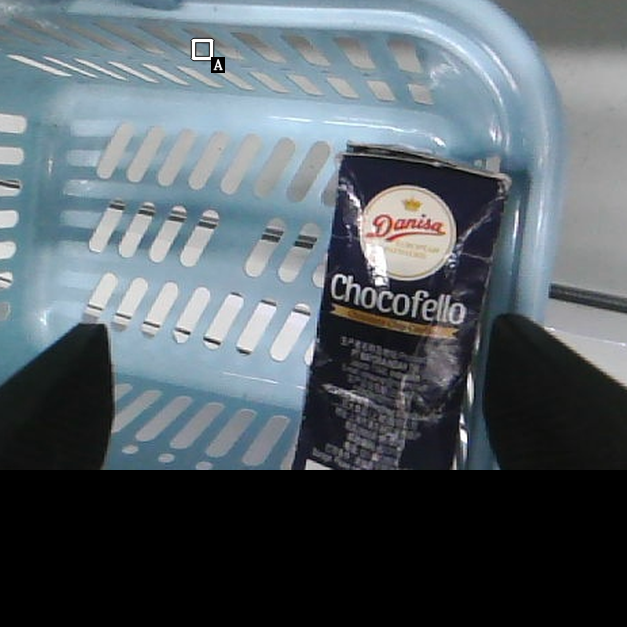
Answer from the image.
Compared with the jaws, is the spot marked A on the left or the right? Left, as far as I can tell.
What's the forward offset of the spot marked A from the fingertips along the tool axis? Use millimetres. 135 mm forward.
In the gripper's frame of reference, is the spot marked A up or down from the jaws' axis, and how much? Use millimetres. It's 37 mm up.
